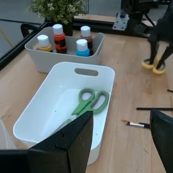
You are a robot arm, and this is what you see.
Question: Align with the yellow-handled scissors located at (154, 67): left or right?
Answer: For the yellow-handled scissors located at (154, 67), it's right.

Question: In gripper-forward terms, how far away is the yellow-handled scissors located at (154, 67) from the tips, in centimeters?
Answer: Around 35.3 cm forward.

